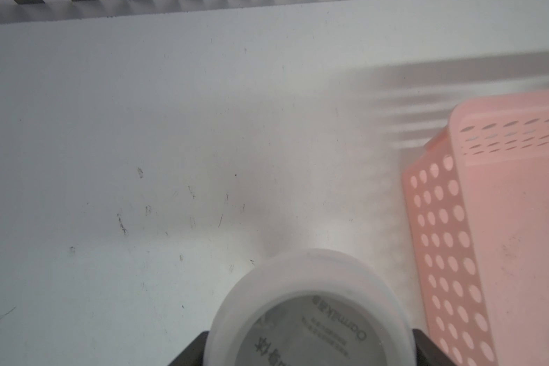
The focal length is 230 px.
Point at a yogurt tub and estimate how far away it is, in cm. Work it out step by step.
Pixel: (310, 334)
Edge pixels: (212, 323), (407, 323)
Size in pixels = 407 − 212 = 195 px
Physical size ≈ 6.8 cm
Depth = focal length × physical size / size in pixels = 230 × 6.8 / 195 = 8.0 cm
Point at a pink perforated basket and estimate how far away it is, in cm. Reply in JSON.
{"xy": [508, 185], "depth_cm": 21.9}
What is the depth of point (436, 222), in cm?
17.2
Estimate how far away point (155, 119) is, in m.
0.212
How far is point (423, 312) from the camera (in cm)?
19.7
